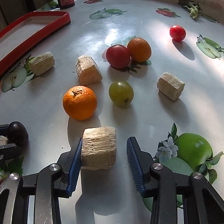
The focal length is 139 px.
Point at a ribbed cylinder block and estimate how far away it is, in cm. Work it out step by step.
Position in the image: (99, 148)
Edges: (81, 148), (116, 148)
Span in pixels = 116 - 81 = 35 px
Physical span ≈ 2.6 cm
Depth = focal length · physical span / span in pixels = 139 · 2.6 / 35 = 10.3 cm
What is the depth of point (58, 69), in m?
0.195
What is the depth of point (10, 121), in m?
0.155
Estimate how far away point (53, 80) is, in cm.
18.4
